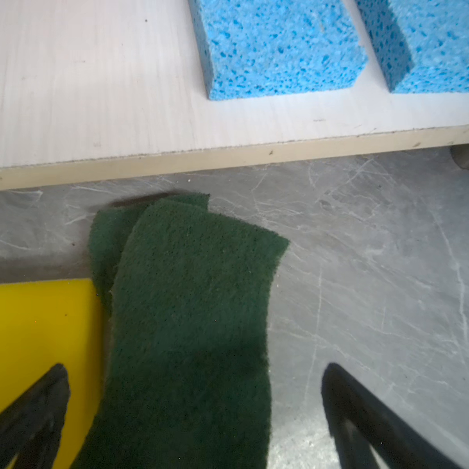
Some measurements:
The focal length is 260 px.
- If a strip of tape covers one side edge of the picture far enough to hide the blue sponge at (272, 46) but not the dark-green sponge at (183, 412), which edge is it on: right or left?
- Right.
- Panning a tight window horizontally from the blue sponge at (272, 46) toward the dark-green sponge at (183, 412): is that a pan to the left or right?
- Left.
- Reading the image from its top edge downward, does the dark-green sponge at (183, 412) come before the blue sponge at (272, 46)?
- No.
